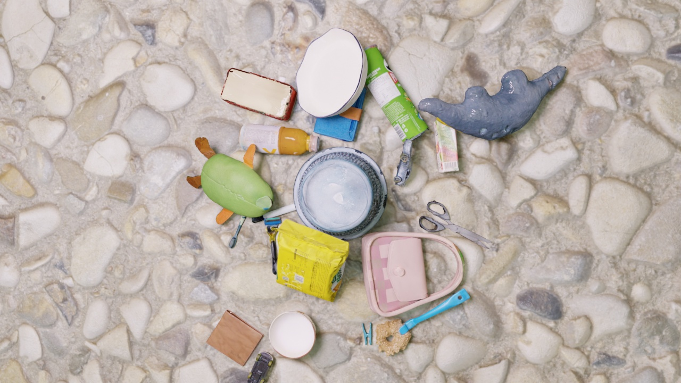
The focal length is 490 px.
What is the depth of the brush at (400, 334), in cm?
114.0
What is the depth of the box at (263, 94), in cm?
116.9
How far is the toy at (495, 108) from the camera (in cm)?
107.7
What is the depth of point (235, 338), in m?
1.214
